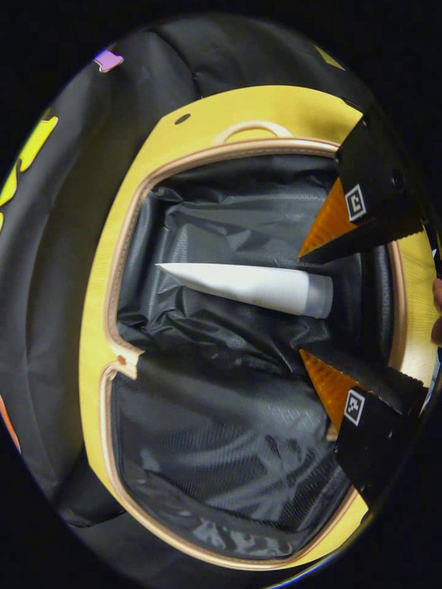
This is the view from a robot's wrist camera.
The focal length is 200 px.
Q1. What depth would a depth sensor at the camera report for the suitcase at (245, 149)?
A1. Approx. 147 millimetres.

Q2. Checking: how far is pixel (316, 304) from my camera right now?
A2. Approx. 132 millimetres.

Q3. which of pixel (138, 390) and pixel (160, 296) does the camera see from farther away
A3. Pixel (160, 296).

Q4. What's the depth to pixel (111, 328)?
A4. Approx. 173 millimetres.

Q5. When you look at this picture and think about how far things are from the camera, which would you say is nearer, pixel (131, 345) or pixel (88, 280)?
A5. Pixel (131, 345).

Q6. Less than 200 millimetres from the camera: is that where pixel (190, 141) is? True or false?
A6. False.

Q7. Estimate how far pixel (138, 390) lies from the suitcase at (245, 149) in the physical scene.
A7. Approx. 260 millimetres.

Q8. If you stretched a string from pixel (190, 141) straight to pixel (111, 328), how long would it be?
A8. Approx. 386 millimetres.

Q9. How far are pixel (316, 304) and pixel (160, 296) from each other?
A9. Approx. 186 millimetres.

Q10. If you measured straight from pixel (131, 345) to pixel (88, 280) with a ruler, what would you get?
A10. Approx. 274 millimetres.

